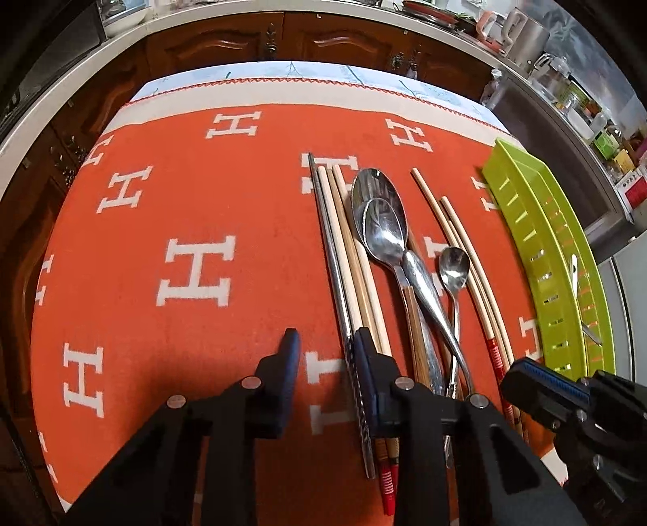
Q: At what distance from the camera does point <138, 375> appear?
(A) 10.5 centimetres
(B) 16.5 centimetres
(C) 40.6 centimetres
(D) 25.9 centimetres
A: (A) 10.5 centimetres
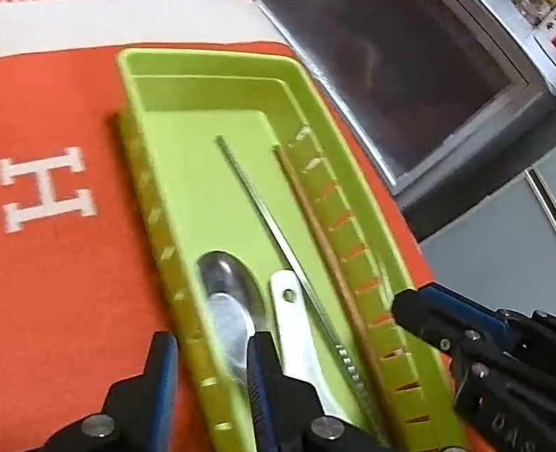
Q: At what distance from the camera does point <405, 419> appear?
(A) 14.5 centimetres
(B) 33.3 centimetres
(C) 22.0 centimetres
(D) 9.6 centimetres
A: (C) 22.0 centimetres
